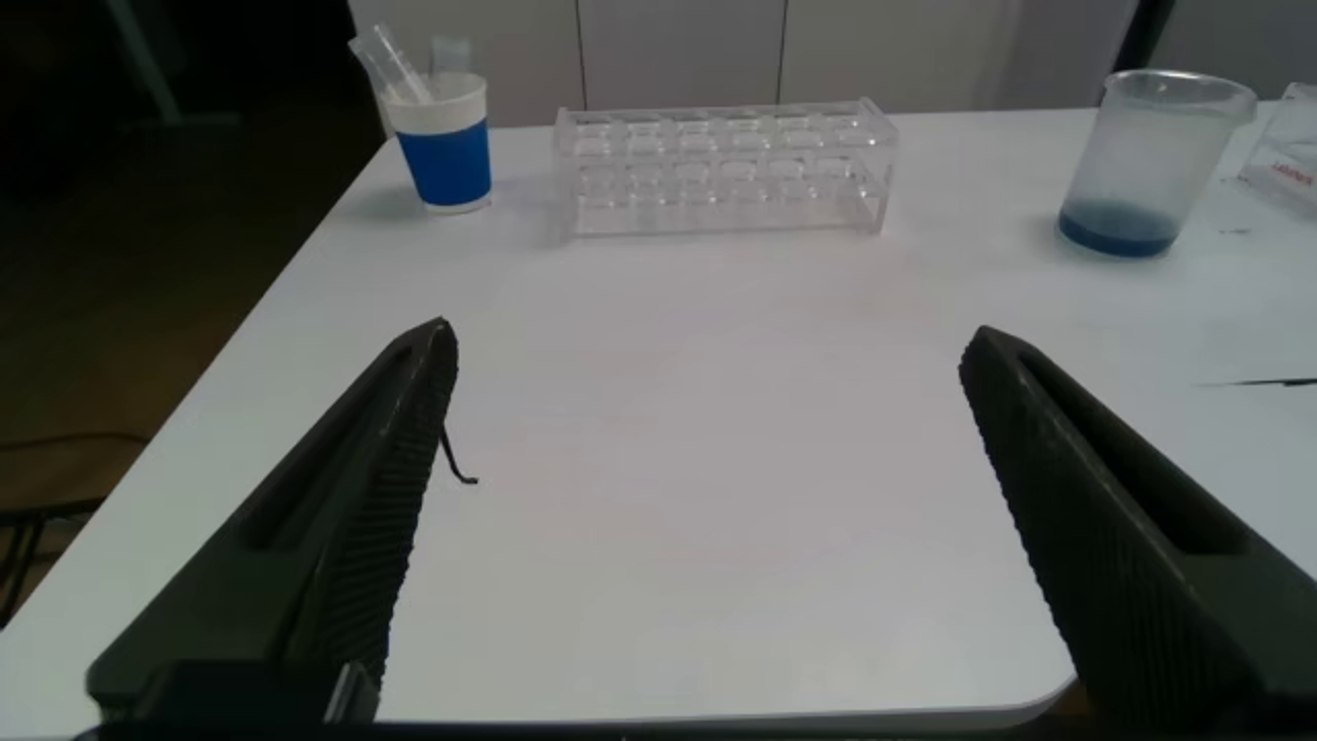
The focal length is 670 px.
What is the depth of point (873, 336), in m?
0.40
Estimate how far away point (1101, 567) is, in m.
0.08
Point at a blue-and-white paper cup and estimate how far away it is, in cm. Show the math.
Position in the image: (441, 126)
Opposite edges: (433, 77), (442, 213)
Size in pixels = sqrt((442 - 433)^2 + (213 - 77)^2) = 136 px
Physical size ≈ 10.4 cm
Distance = focal length * physical size / size in pixels = 670 * 10.4 / 136 = 51.2 cm
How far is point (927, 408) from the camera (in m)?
0.35
